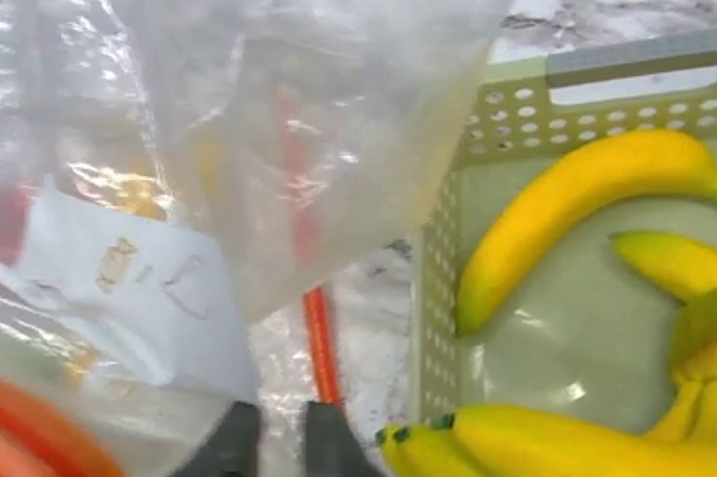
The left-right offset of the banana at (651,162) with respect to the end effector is 18.0 cm right.
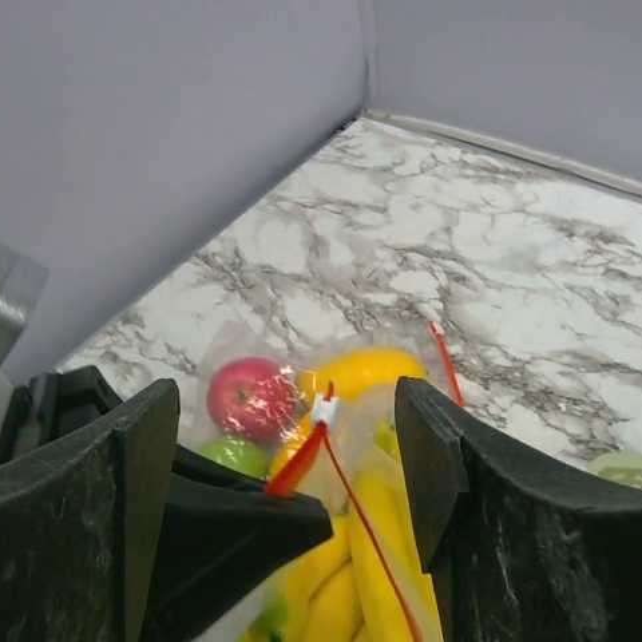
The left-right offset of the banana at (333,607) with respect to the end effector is 2.0 cm right.
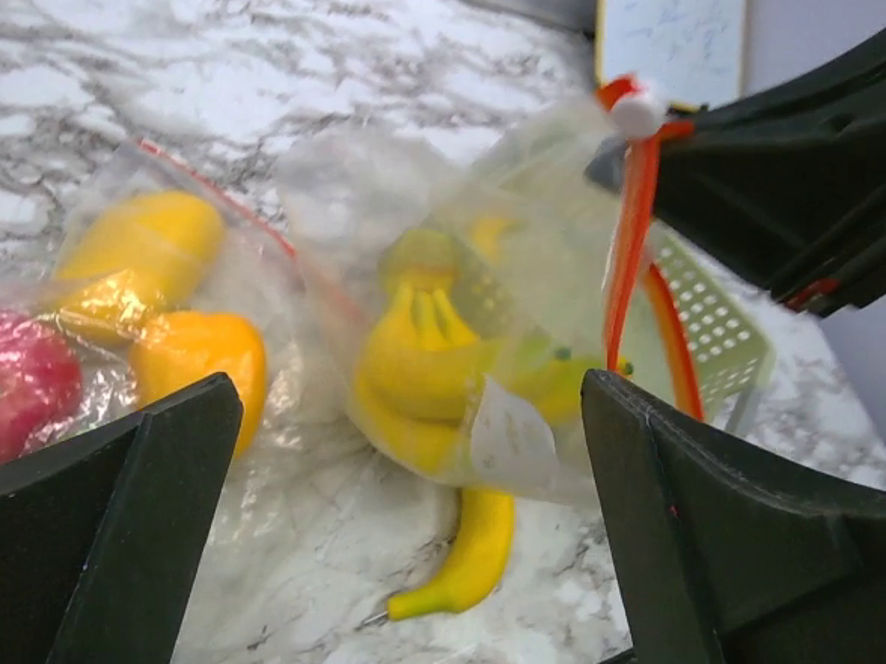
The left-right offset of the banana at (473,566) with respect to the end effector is 2.9 cm right.
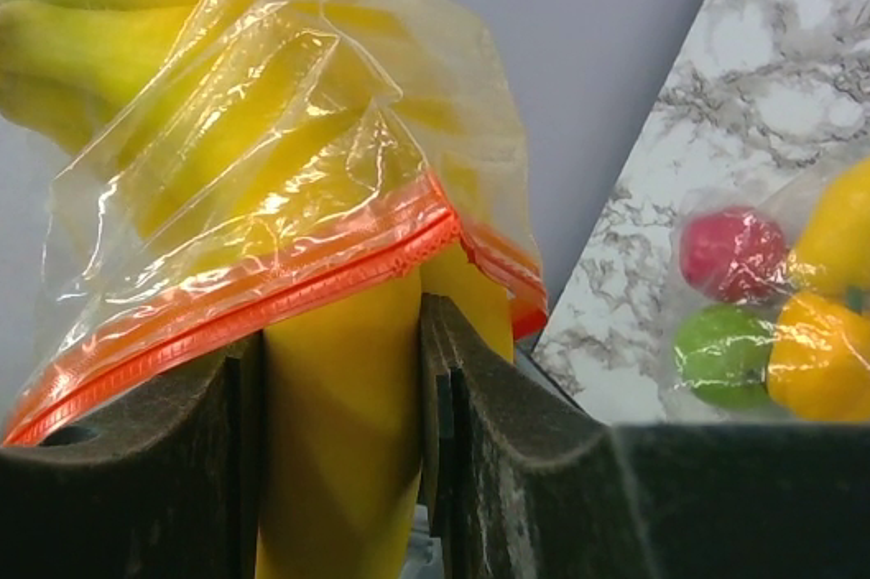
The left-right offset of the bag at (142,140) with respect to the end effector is 4.3 cm left.
